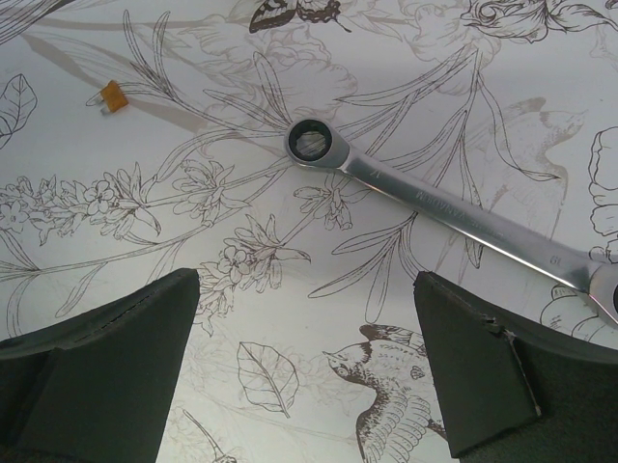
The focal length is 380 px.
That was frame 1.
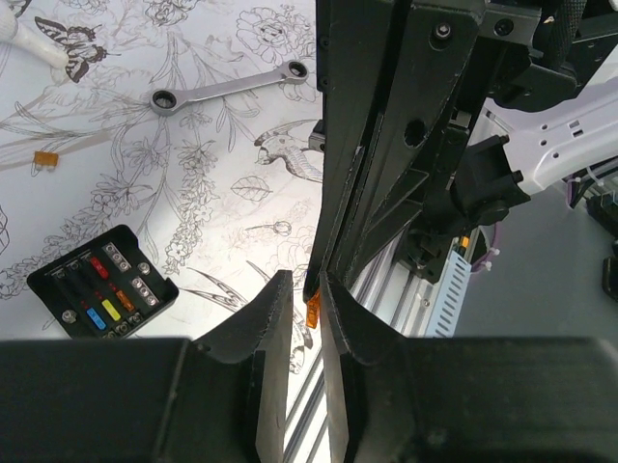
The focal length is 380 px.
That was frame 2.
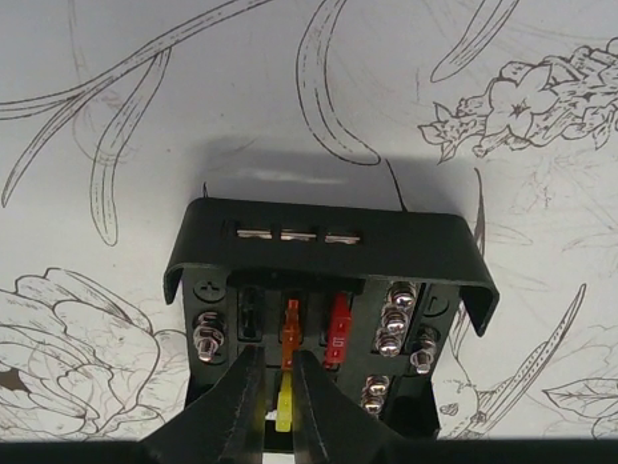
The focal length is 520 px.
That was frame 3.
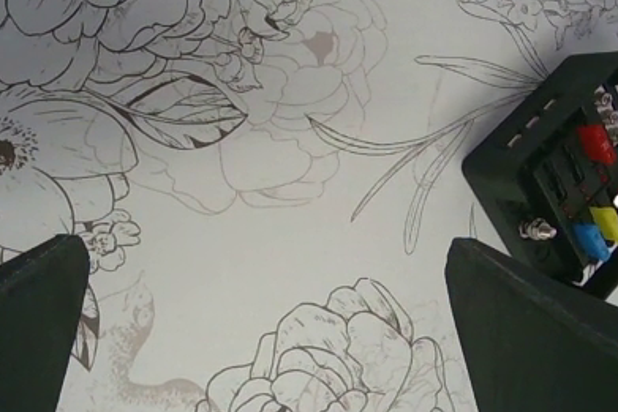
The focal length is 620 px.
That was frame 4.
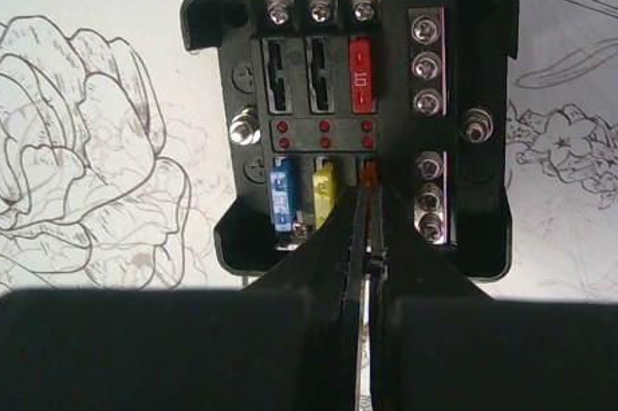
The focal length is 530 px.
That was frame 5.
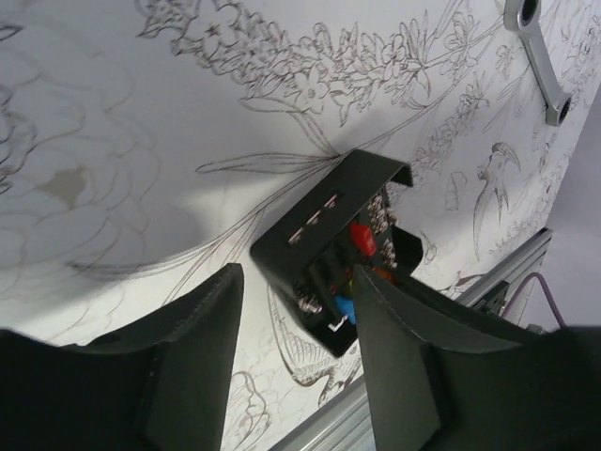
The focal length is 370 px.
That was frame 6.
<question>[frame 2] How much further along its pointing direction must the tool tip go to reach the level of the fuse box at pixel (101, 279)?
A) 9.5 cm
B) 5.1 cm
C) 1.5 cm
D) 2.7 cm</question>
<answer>A) 9.5 cm</answer>
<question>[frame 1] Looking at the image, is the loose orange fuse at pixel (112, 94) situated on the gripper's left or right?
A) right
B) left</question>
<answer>B) left</answer>
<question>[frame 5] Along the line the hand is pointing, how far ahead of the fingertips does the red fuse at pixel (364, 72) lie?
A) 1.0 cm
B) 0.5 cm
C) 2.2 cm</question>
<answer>C) 2.2 cm</answer>
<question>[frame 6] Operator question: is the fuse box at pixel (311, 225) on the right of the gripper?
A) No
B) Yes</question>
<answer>B) Yes</answer>
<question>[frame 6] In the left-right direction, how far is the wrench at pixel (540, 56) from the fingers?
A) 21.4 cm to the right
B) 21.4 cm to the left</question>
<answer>A) 21.4 cm to the right</answer>
